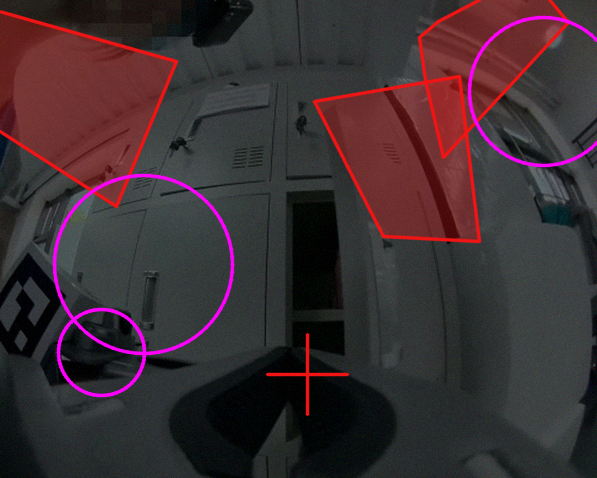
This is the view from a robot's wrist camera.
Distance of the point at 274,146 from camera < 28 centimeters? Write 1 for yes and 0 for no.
0
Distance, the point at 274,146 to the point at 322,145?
10.7 centimeters.
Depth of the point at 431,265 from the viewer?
27.3 centimeters.
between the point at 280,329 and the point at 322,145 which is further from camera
The point at 322,145.
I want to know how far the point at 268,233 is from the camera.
31.1 centimeters.
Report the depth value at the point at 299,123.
36.6 centimeters.
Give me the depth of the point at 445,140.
41.7 centimeters.
